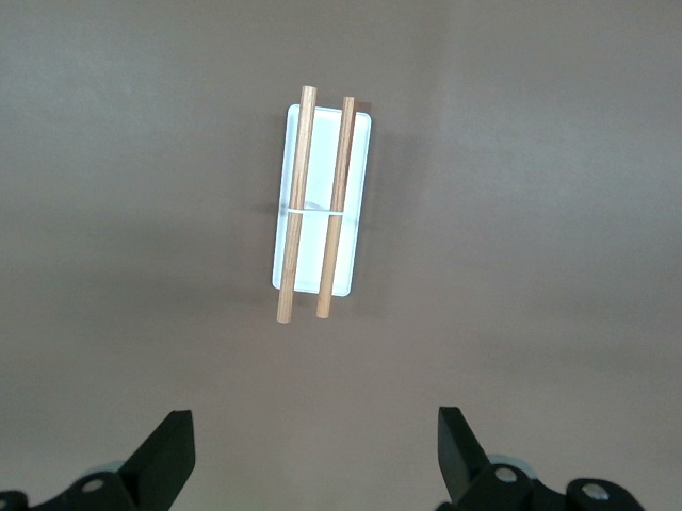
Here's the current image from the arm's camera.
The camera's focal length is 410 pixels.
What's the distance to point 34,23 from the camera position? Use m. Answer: Around 0.499 m.
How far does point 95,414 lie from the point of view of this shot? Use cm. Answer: Maybe 59.4 cm.
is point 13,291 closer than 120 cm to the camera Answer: yes
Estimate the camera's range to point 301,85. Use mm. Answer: 517 mm.
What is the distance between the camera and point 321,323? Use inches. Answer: 22.6 in from the camera.
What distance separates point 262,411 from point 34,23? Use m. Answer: That's roughly 0.577 m.
